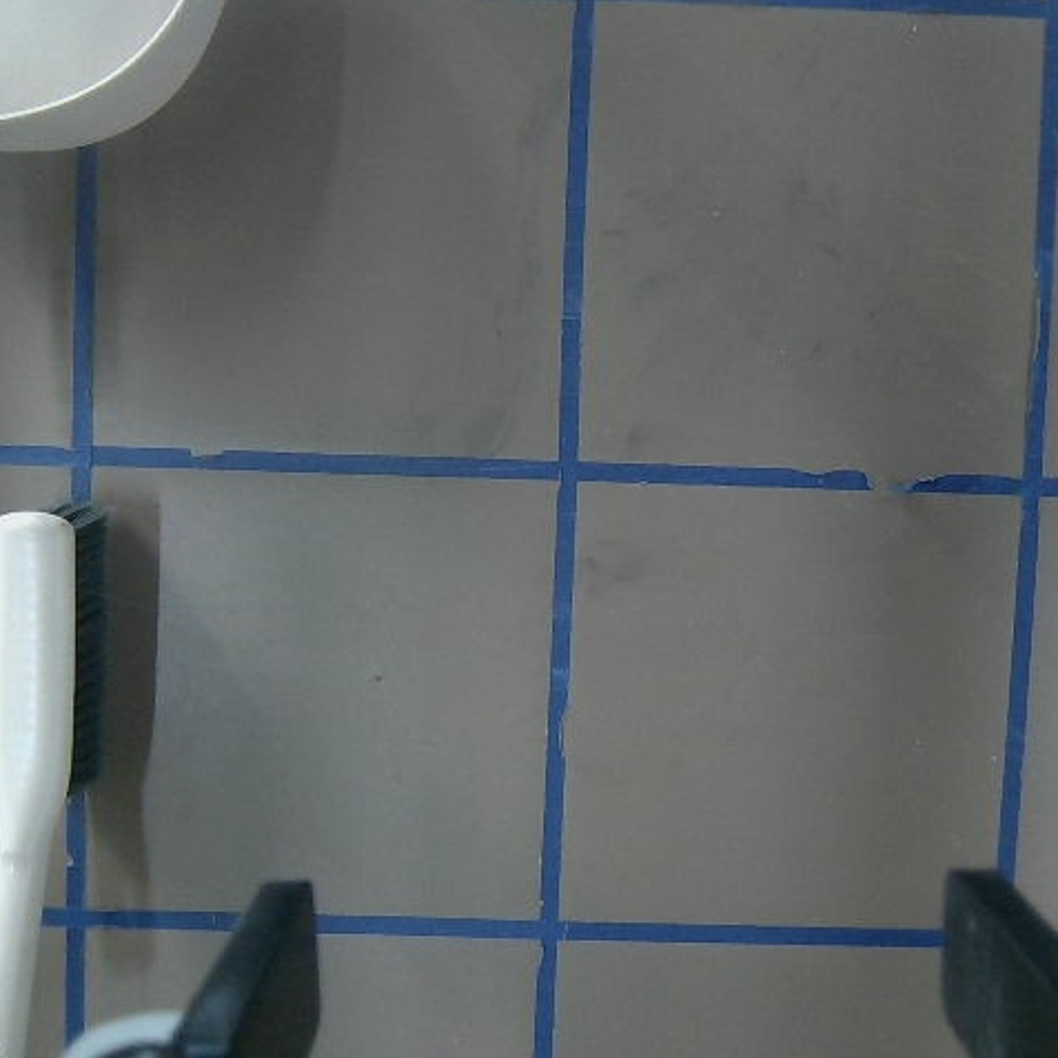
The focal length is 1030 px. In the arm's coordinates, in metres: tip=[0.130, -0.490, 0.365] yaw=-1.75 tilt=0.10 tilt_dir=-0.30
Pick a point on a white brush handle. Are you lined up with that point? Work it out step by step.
White brush handle: at (27, 546)
Where the gripper would land: (566, 641)
Error right in the picture ≈ -0.243 m
Error up in the picture ≈ 0.052 m
Picture right, in the arm's axes = (cos(yaw), sin(yaw)) = (cos(-1.75), sin(-1.75)) = (-0.178, -0.984)
Picture up, in the arm's axes = (-sin(yaw), cos(yaw)) = (0.984, -0.178)
Move = error right * picture right + error up * picture up = -0.243 * (-0.178, -0.984) + 0.052 * (0.984, -0.178) = (0.094, 0.230) m
New position = tip + move = (0.130, -0.490) + (0.094, 0.230) = (0.224, -0.260) m
Length of the move = sqrt(0.094^2 + 0.230^2) = 0.248 m
Lined up (within 0.02 m)? 0.248 >= 0.02, so no
